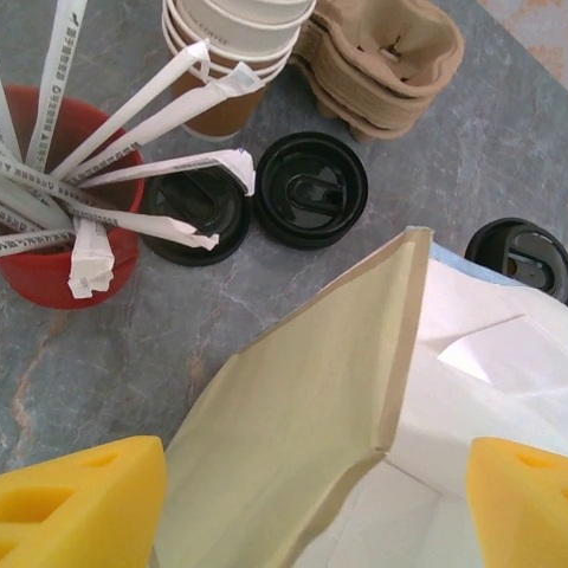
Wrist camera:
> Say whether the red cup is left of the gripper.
Yes
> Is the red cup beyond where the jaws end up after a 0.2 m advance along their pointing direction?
No
